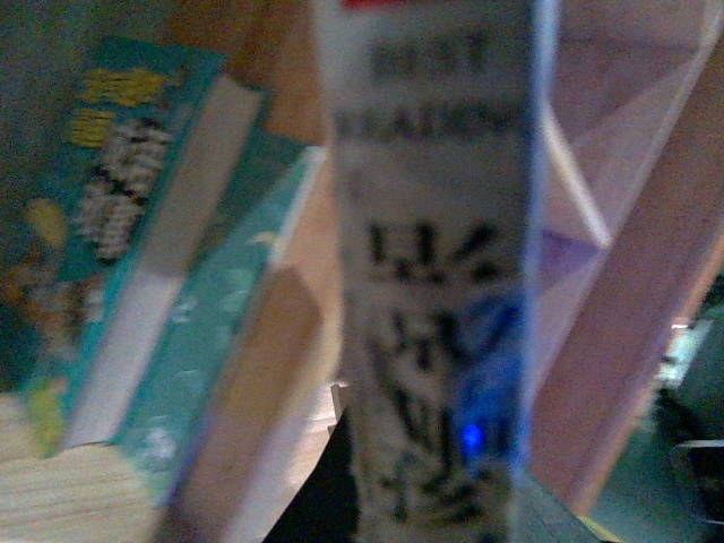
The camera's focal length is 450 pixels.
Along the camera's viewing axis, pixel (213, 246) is 268 millimetres out.
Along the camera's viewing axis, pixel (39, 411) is 275 millimetres out.
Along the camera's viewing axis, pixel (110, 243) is 271 millimetres out.
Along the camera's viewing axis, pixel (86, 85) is 316 millimetres out.
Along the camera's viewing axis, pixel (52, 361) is 277 millimetres out.
